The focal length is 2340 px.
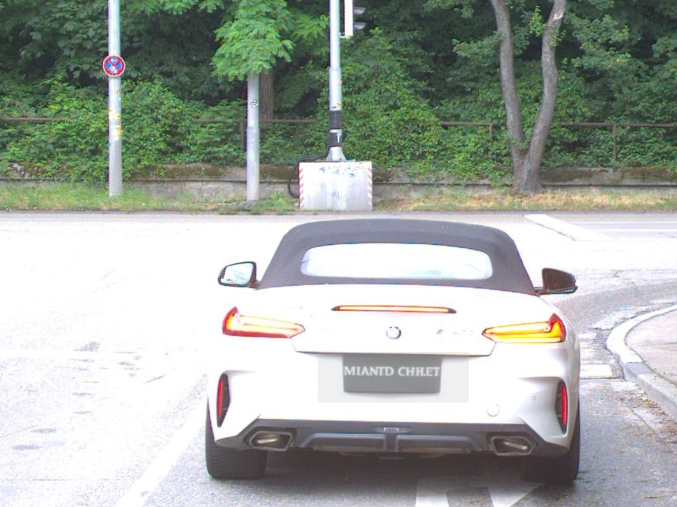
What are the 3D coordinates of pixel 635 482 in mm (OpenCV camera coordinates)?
(1525, 1169, 11975)

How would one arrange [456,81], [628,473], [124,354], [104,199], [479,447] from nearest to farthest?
[479,447] < [628,473] < [124,354] < [104,199] < [456,81]

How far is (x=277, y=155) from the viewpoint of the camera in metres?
46.2

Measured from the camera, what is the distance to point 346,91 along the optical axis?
47.5m

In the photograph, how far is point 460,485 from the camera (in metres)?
11.7

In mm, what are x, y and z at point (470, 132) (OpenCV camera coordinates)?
(2701, -2470, 47963)

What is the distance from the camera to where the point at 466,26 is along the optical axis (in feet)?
167

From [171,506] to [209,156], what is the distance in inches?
1456

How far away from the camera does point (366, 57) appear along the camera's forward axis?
47586 millimetres

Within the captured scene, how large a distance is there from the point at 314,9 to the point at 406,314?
3673cm

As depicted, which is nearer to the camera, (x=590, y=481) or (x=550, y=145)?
(x=590, y=481)

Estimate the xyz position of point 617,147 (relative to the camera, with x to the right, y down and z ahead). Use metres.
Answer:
(5.70, -2.16, 47.60)

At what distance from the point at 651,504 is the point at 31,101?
3900 centimetres

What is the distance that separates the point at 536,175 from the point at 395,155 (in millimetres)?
2923

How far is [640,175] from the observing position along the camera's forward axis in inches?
1849

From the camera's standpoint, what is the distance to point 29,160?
1870 inches

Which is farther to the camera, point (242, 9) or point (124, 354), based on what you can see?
point (242, 9)

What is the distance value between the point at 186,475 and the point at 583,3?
34624 millimetres

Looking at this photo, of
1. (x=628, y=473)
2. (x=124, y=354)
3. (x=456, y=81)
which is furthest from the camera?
(x=456, y=81)

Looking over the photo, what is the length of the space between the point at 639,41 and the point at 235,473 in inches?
1394

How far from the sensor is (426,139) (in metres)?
47.4

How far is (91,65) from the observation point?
48997 millimetres

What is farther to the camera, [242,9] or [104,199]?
[242,9]
